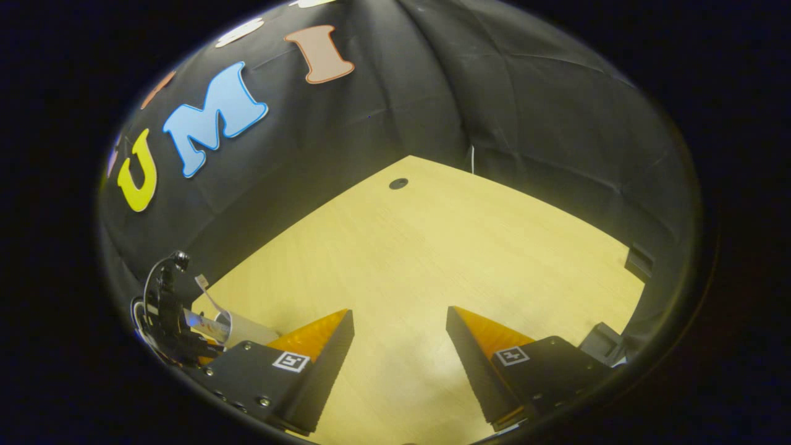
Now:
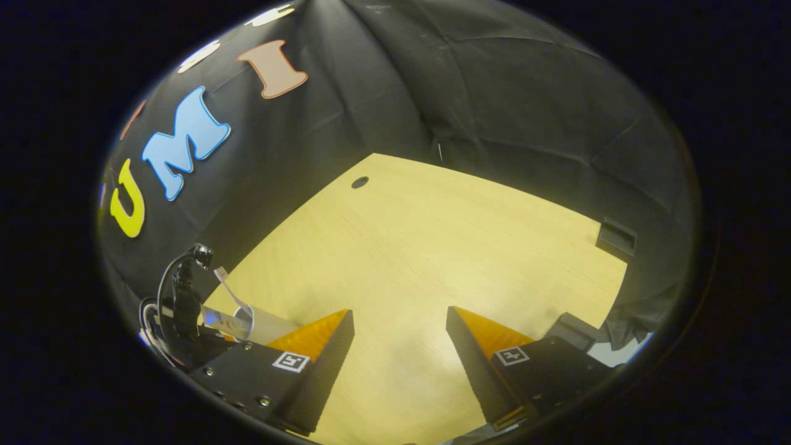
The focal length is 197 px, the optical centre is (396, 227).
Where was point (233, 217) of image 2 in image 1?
[255, 203]
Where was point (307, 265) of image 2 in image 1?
[337, 263]
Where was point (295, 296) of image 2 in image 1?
[322, 296]
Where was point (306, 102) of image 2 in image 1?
[349, 94]
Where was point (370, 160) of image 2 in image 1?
[407, 162]
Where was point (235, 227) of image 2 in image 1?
[255, 213]
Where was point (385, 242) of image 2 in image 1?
[430, 248]
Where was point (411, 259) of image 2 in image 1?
[459, 268]
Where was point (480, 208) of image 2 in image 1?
[526, 224]
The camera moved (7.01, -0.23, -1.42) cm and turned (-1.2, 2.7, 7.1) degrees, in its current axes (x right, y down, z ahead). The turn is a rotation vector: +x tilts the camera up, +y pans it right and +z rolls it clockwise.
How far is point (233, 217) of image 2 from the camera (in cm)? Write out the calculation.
In image 1: (255, 203)
Lens distortion: too large to triangulate
Depth by eye ≈ 50.6 cm
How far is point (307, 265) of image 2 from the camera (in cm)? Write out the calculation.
In image 1: (337, 263)
Lens distortion: too large to triangulate
Depth by eye ≈ 40.9 cm
